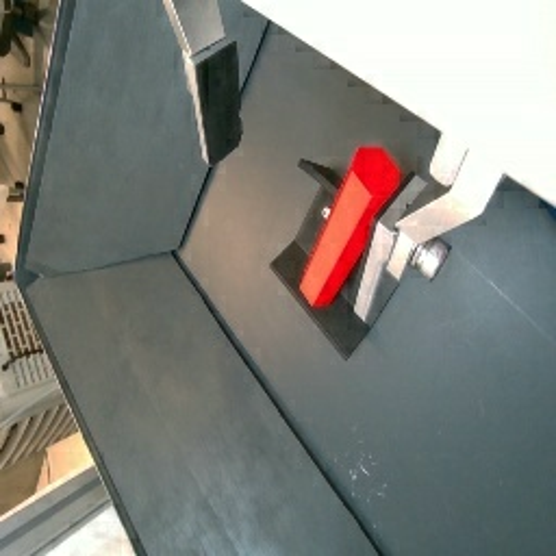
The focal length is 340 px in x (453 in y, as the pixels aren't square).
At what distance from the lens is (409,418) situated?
363 mm

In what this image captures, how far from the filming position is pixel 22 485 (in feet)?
8.471

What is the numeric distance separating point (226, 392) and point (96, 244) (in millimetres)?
268

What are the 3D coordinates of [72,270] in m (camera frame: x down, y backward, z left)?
(-0.009, -0.534, 0.316)

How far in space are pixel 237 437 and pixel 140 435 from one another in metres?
0.128

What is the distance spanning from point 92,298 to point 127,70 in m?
0.255

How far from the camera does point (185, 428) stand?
44.0 cm

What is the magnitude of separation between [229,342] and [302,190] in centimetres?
19.1

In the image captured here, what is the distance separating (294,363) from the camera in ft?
1.431

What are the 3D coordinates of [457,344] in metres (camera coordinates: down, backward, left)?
(0.049, -0.333, -0.183)

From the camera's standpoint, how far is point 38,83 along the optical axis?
6.757ft

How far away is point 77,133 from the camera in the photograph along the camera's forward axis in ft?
1.482

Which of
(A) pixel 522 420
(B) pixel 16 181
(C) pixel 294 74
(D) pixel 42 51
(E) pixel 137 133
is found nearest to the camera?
(A) pixel 522 420

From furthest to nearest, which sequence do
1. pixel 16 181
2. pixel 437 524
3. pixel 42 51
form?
pixel 16 181 > pixel 42 51 > pixel 437 524

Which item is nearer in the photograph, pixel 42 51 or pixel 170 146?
pixel 170 146

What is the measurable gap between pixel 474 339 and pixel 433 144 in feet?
0.485

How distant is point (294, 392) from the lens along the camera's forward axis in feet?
1.442

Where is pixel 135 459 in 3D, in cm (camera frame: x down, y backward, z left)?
(17.4, -42.9, 17.3)

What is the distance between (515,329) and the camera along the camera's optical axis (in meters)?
0.305

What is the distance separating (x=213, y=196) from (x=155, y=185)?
8.5cm

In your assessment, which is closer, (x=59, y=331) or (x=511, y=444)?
(x=511, y=444)

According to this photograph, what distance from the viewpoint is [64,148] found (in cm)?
46.0

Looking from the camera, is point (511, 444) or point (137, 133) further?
point (137, 133)
